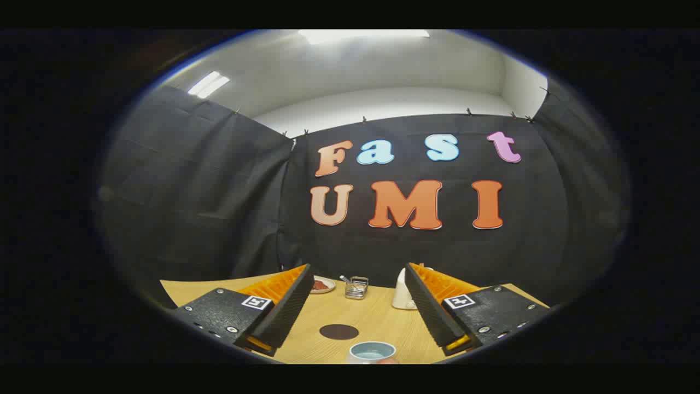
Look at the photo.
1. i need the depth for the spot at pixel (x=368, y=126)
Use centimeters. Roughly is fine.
roughly 117 cm
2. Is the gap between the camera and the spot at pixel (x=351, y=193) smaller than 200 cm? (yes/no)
yes
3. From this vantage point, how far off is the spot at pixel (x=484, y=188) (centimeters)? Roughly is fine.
roughly 74 cm
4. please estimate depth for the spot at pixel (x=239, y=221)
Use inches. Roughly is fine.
roughly 44 in
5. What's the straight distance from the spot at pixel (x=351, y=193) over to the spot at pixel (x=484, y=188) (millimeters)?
roughly 786 mm
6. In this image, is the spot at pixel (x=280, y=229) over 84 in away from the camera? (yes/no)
no
